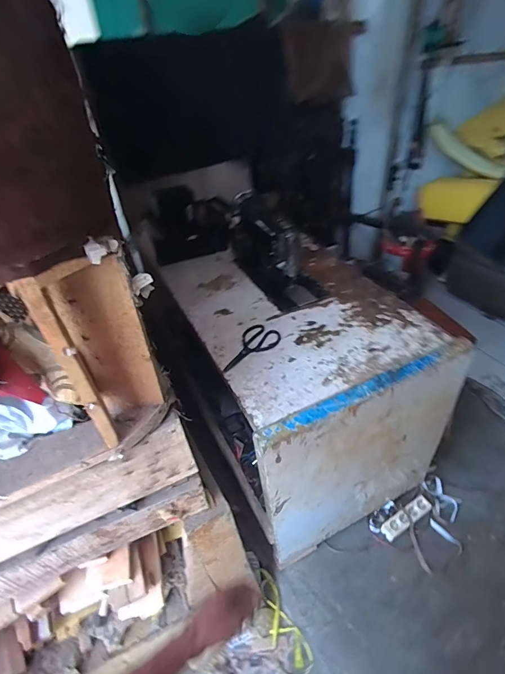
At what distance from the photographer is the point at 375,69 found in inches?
66.42

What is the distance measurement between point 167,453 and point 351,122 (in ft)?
5.702

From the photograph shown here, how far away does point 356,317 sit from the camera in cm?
106.5

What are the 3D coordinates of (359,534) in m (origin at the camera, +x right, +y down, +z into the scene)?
(0.368, 0.680, 1.233)

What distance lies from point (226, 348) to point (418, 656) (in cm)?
99.6

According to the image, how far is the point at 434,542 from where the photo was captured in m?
1.201

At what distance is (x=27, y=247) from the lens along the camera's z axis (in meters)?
0.376

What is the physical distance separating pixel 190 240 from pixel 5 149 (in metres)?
1.097

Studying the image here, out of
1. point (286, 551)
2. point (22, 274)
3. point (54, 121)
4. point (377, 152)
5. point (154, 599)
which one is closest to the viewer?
point (54, 121)

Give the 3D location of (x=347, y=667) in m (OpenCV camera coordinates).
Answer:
(0.265, 0.918, 0.967)

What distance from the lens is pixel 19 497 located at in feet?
1.853

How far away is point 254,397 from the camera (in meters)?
0.882

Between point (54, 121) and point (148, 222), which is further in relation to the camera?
point (148, 222)

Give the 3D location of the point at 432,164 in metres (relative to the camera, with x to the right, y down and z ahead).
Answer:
(0.972, -0.911, 2.074)

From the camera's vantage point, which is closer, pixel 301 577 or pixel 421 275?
pixel 301 577

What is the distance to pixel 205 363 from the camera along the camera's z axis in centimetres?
149.2

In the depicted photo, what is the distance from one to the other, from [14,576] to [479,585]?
126.0cm

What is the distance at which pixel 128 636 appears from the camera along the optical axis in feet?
3.027

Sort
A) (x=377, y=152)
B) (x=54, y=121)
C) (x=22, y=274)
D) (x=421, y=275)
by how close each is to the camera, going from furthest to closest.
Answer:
(x=421, y=275) → (x=377, y=152) → (x=22, y=274) → (x=54, y=121)

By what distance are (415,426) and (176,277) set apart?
0.877 meters

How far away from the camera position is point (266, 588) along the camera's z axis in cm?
123.6

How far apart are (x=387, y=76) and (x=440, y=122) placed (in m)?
0.529

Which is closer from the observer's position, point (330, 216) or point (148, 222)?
point (148, 222)
